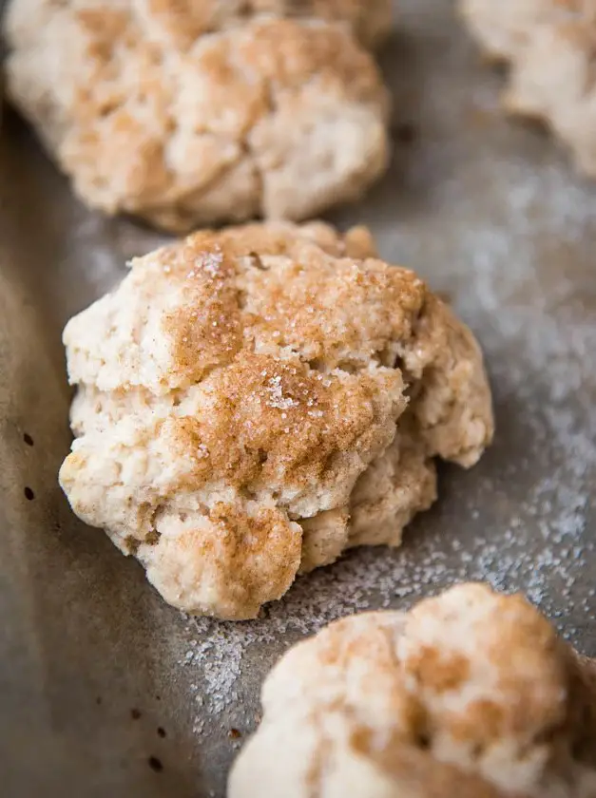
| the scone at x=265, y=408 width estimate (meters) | 0.070 |
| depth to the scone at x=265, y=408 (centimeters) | 21.5 |
